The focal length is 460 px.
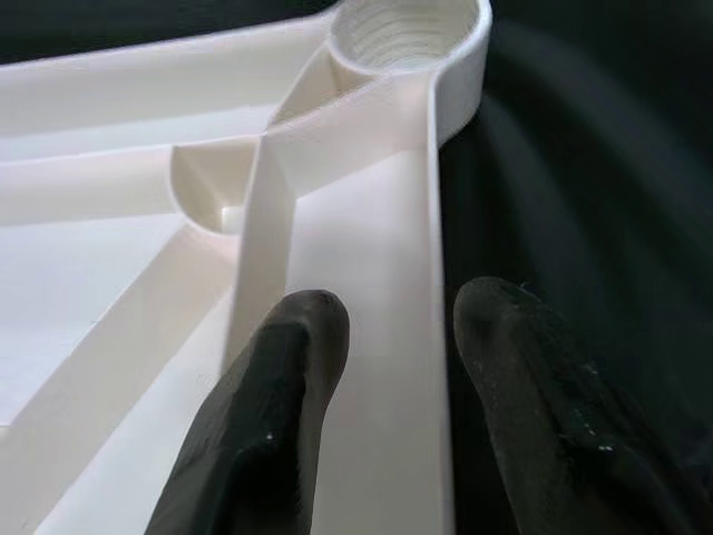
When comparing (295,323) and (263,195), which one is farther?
(263,195)

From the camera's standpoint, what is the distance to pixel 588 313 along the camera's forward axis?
13.1 cm

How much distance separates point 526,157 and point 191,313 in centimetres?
12.8

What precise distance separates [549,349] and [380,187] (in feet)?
0.315

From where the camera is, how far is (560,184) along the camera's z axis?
0.495 ft

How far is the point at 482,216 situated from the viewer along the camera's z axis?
15.6cm

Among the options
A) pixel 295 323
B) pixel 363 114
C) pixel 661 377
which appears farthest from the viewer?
pixel 363 114

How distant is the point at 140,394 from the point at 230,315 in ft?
0.190

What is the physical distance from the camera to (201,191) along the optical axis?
6.54 inches

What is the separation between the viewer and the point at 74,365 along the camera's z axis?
0.476 feet

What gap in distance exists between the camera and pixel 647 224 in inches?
5.38

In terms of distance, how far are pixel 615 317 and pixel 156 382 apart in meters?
0.146

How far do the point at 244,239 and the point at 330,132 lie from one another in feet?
0.159

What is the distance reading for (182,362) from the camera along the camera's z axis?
0.494ft

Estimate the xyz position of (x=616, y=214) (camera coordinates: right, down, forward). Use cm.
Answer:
(8.0, -1.6, 14.1)

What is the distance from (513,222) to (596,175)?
31 mm

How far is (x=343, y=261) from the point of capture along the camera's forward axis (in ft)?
0.474

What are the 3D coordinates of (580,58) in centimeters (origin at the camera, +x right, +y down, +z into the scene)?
(8.3, -7.9, 16.9)

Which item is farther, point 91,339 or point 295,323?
point 91,339

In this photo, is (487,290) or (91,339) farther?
(91,339)

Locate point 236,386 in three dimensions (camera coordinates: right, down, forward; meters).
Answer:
(-0.017, 0.017, 0.063)

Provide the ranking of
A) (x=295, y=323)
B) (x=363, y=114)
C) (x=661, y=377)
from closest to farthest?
(x=295, y=323) → (x=661, y=377) → (x=363, y=114)

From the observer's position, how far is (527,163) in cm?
15.8
